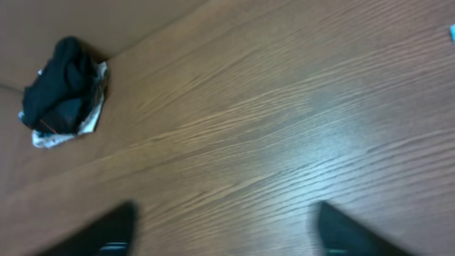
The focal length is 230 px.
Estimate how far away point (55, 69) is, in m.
0.64
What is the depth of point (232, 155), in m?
0.46
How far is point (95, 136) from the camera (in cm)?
69.8
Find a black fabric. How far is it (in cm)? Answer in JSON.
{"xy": [57, 102], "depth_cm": 64.5}
